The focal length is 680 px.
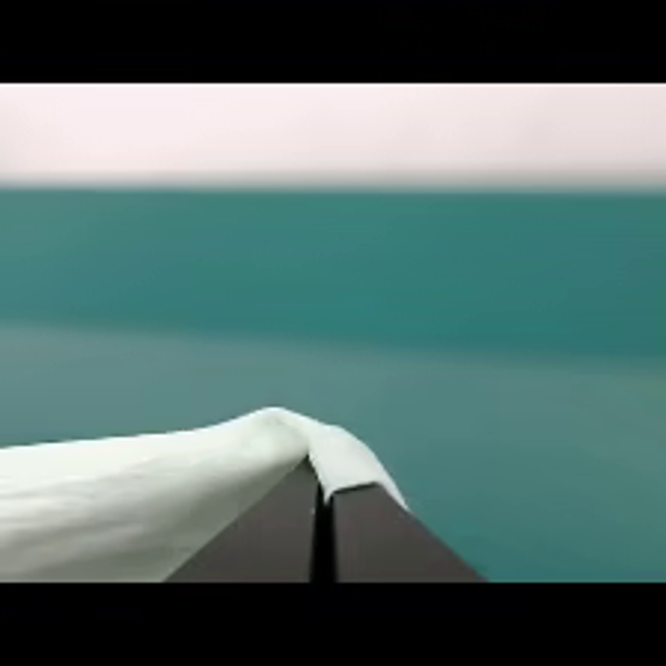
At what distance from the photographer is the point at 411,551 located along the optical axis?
0.115 m

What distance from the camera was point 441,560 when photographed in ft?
0.365

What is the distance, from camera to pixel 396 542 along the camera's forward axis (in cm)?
11.9

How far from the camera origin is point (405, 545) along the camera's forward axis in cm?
11.7

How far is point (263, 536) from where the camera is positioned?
12.0cm

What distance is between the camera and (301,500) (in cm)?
13.9
